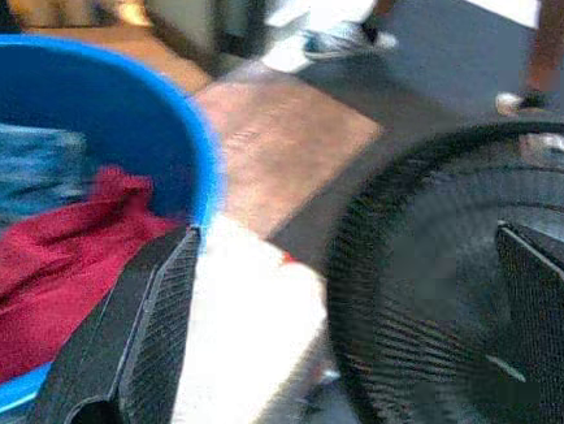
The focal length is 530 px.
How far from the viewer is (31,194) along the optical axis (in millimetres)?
426

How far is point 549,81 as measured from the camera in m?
1.168

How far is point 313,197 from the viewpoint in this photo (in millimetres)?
1037

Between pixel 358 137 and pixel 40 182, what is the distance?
32.92 inches

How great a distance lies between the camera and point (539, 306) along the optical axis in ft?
0.309

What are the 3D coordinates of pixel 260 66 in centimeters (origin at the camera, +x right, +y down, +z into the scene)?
(-5.4, -36.2, 128.8)

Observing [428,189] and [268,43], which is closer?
[428,189]

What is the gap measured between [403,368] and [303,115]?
87.7cm

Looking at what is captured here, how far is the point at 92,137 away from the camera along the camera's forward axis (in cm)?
45.7

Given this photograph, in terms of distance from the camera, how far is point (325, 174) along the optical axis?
107.6 centimetres

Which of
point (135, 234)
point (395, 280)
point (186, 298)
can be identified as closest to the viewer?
point (186, 298)

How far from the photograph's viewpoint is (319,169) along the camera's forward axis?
108.4cm

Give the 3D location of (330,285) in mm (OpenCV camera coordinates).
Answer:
(36, 54, 396)

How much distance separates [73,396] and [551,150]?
0.238 m

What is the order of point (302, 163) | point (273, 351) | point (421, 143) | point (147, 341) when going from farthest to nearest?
point (302, 163)
point (273, 351)
point (421, 143)
point (147, 341)

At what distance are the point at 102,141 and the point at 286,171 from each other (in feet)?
2.082

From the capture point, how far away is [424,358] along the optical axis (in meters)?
0.362

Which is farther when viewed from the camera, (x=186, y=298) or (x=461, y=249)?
(x=461, y=249)

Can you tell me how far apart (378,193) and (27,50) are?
30.1cm

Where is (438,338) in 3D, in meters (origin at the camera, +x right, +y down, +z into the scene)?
(0.101, 0.081, 0.346)

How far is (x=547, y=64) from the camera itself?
1.141 m

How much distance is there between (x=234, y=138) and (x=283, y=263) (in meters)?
0.519
